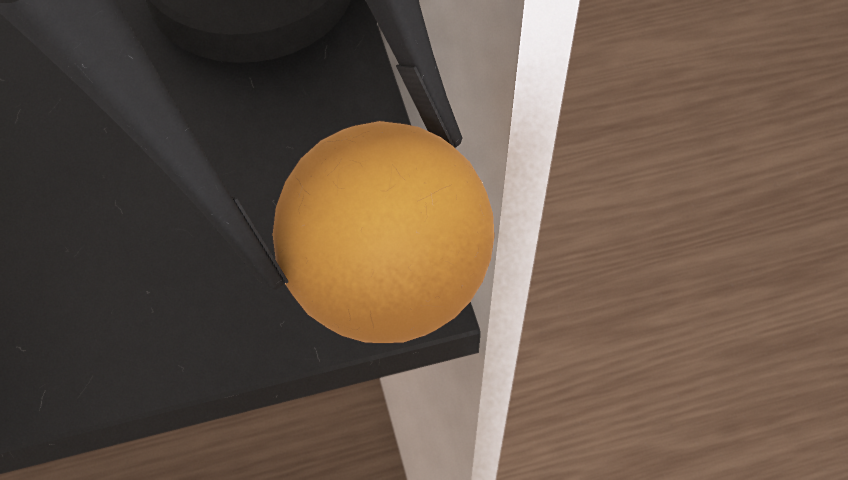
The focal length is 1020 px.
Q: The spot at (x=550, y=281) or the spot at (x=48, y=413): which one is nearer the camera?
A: The spot at (x=48, y=413)
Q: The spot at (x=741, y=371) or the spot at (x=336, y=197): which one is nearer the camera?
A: The spot at (x=336, y=197)
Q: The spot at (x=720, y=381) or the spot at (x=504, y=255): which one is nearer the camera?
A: The spot at (x=504, y=255)
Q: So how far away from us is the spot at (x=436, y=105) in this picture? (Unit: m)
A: About 0.358 m
